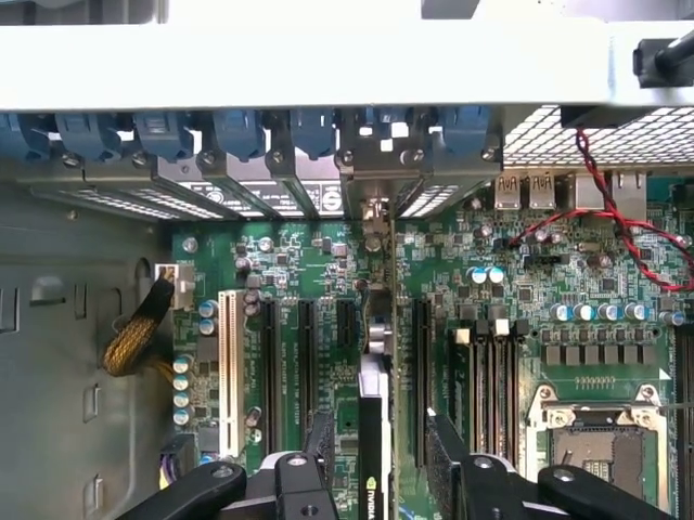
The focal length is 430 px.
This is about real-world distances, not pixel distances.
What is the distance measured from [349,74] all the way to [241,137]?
42 millimetres

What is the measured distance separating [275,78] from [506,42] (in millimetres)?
45

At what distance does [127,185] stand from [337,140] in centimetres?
6.7

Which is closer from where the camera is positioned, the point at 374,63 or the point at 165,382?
the point at 374,63

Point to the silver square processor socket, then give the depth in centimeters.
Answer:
(601,450), 22.9 centimeters

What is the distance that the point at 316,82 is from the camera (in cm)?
8.2

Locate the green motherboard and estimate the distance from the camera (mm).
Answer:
[541, 283], 232 mm

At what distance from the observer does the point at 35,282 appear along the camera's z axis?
143 millimetres

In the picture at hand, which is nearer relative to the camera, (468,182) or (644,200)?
(468,182)

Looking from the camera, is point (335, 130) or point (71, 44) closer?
point (71, 44)

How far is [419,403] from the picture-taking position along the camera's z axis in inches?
9.06

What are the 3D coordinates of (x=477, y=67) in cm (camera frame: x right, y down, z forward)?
(2.5, -3.8, 8.2)

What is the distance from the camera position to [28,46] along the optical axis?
3.22 inches

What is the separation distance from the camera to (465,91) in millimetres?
82

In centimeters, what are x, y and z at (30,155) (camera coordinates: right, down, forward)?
(-8.8, -3.1, 11.8)

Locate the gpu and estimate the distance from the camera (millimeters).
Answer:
(372, 433), 161 millimeters

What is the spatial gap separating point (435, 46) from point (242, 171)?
0.071m

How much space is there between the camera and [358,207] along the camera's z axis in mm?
186

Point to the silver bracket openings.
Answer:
(374, 200)

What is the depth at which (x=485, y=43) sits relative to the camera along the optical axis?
8.1 centimetres

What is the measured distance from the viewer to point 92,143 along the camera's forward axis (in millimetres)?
113
